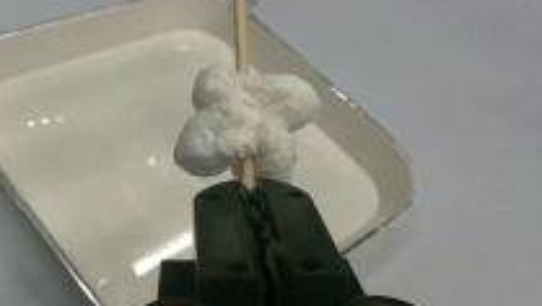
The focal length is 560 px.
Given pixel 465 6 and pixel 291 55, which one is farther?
pixel 465 6

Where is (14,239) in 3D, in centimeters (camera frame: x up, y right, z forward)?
(-2.9, -8.8, 18.2)

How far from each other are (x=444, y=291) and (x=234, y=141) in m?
0.172

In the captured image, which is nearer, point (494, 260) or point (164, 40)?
point (494, 260)

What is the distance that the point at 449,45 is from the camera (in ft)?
1.205

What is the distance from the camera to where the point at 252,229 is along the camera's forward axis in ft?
0.277

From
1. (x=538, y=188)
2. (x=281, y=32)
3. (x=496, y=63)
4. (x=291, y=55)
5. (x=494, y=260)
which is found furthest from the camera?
(x=496, y=63)

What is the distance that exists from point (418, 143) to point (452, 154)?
0.060 ft

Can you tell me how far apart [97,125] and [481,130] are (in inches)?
7.89

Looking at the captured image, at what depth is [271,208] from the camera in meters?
0.087

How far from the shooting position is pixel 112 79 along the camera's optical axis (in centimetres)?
24.9

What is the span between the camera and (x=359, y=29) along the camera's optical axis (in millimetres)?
347

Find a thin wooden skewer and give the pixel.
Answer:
(242,29)

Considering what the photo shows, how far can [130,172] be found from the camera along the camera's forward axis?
0.710ft

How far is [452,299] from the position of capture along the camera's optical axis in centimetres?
22.9

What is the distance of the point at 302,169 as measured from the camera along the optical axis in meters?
0.249

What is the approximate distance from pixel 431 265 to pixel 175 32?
0.533ft

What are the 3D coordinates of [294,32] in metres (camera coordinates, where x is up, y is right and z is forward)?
(0.066, 0.011, 0.323)
